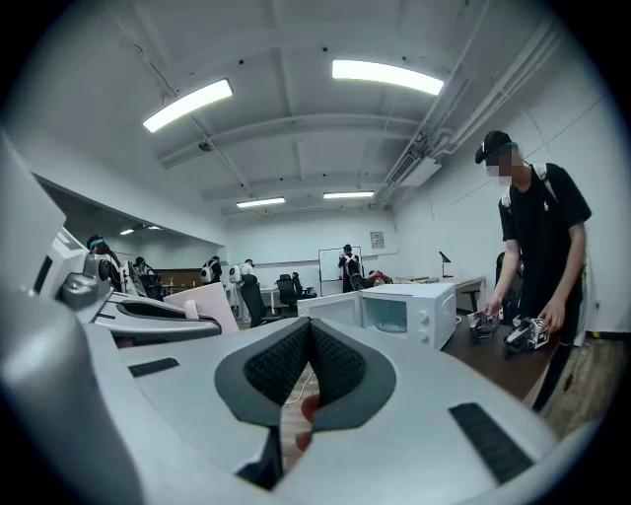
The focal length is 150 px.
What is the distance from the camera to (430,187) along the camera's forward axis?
285.0cm

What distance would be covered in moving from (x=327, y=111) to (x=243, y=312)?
4.330 meters

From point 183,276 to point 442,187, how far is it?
26.986 ft

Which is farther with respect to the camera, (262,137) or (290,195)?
(290,195)

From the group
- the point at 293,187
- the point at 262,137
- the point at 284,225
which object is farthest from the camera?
the point at 284,225

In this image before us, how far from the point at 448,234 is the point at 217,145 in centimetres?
489.6

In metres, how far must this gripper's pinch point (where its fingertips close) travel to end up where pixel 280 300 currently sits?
4.016

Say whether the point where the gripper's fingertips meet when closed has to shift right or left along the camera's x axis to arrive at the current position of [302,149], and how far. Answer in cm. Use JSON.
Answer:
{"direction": "left", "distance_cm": 21.6}

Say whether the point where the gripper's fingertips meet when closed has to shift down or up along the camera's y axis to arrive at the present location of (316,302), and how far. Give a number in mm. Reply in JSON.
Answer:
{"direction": "down", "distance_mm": 227}

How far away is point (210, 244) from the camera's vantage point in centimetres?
449.6

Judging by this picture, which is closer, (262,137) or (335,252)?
(262,137)

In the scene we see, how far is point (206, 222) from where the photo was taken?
3.844 metres

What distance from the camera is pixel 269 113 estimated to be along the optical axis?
72.50 inches

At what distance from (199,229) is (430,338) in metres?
4.865

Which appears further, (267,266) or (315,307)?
(267,266)

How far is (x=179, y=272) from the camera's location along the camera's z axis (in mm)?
4531

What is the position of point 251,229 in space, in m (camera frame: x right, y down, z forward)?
(-2.084, -0.639, 4.851)

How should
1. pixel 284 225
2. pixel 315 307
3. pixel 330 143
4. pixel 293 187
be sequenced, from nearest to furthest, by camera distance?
1. pixel 315 307
2. pixel 330 143
3. pixel 293 187
4. pixel 284 225

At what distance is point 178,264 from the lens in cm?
438.1

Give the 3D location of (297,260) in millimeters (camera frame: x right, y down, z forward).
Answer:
(-501, 403, 4663)

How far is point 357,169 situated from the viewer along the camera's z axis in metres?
3.407

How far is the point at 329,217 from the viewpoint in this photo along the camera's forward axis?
15.862 feet

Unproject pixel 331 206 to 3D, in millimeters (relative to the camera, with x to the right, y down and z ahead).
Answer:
(587, -1311, 4596)

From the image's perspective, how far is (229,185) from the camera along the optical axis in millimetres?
3548

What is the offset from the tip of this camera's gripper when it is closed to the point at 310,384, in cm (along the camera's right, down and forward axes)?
(-2.4, 132.2, 109.2)

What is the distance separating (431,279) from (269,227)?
4570 mm

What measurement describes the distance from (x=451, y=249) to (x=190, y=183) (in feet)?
20.805
